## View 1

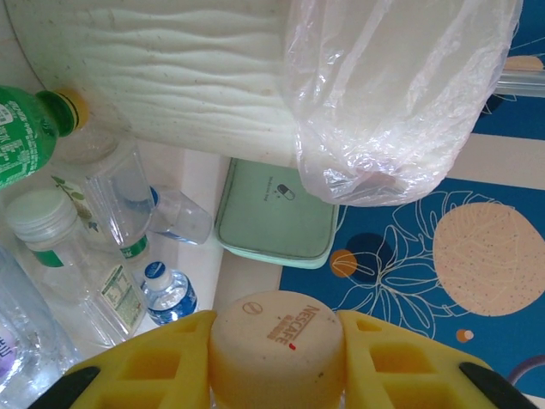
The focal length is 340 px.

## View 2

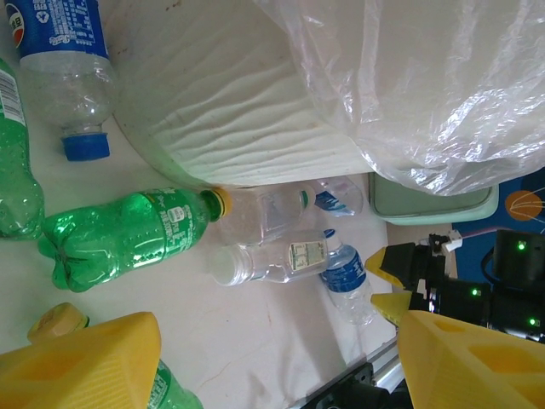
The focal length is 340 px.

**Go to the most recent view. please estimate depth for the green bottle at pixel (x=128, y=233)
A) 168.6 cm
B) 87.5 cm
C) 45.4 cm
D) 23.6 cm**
D) 23.6 cm

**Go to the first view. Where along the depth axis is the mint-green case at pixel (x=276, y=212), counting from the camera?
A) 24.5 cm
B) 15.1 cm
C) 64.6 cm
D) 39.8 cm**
C) 64.6 cm

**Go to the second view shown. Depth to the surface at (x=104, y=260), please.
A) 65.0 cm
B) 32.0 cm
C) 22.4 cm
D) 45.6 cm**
C) 22.4 cm

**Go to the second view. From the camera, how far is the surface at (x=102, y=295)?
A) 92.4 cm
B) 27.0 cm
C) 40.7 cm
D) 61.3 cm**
B) 27.0 cm

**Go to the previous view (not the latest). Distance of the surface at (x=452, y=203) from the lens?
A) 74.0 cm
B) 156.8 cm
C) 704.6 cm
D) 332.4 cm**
A) 74.0 cm

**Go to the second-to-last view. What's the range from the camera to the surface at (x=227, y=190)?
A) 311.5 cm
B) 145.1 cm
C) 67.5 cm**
C) 67.5 cm

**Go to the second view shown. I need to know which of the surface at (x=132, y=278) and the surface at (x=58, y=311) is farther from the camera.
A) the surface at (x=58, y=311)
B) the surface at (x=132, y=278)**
B) the surface at (x=132, y=278)

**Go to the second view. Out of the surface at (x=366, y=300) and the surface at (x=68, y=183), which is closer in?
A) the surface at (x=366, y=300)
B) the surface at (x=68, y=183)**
B) the surface at (x=68, y=183)

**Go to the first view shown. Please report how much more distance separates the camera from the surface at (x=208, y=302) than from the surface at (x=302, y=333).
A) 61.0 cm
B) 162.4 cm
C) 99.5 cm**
A) 61.0 cm

